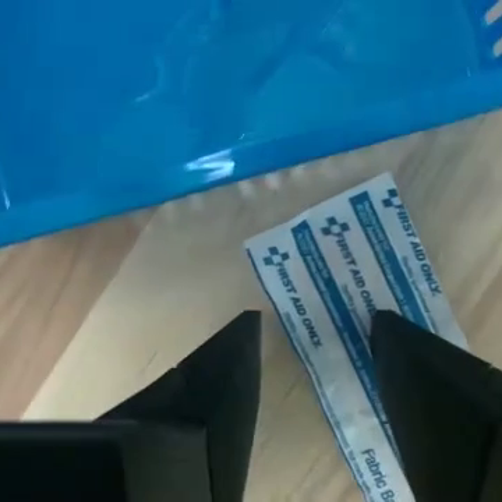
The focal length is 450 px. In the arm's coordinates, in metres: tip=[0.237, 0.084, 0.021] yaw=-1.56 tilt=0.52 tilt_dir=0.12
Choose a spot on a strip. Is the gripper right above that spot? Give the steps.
Strip: pixel (353, 285)
Going straight down, the gripper lands at: (320, 333)
Error right in the image ≈ 0.008 m
Error up in the image ≈ 0.012 m
Image right, in the arm's axes = (cos(yaw), sin(yaw)) = (cos(-1.56), sin(-1.56)) = (0.011, -1.000)
Image up, in the arm's axes = (-sin(yaw), cos(yaw)) = (1.000, 0.011)
Move = error right * image right + error up * image up = 0.008 * (0.011, -1.000) + 0.012 * (1.000, 0.011) = (0.012, -0.008) m
Goal = tip + move = (0.237, 0.084) + (0.012, -0.008) = (0.249, 0.076) m
Length of the move = sqrt(0.012^2 + (-0.008)^2) = 0.014 m
Lined up (within 0.02 m)? 0.014 < 0.02, so yes
